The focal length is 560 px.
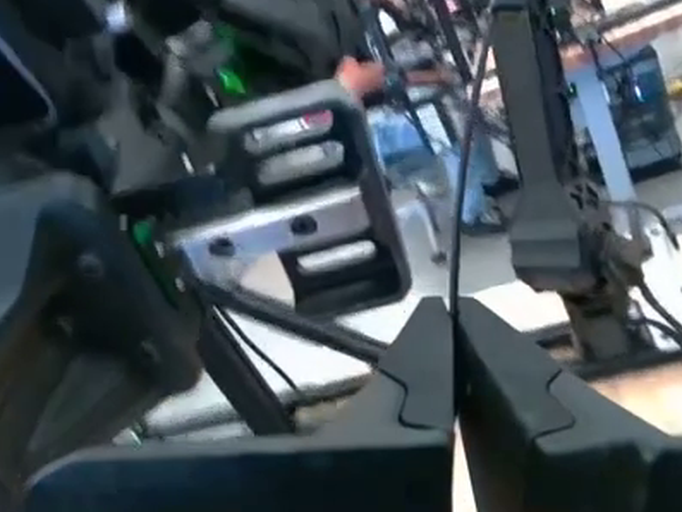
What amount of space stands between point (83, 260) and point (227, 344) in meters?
0.47

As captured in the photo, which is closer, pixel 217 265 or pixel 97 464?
pixel 97 464

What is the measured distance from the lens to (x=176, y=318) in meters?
0.14

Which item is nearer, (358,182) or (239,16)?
(358,182)

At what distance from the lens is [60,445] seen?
11.9 cm

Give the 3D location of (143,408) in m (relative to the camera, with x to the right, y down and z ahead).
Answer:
(-0.046, 0.035, 0.137)

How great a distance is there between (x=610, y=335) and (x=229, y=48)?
40.1cm

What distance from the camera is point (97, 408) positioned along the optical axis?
0.13m

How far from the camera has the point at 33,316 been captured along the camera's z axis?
118mm

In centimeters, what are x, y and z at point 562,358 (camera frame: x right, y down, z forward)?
(20.9, 9.6, 50.8)

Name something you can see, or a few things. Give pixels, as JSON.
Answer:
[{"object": "thin black strip", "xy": [459, 186]}]

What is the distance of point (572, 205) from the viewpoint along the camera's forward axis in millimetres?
413

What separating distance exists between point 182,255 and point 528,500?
0.333ft

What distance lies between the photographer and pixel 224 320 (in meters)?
0.59

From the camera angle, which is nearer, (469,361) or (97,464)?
(97,464)

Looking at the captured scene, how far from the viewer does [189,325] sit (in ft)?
0.47

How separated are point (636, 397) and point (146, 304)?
1.437 feet

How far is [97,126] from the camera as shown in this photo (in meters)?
0.15
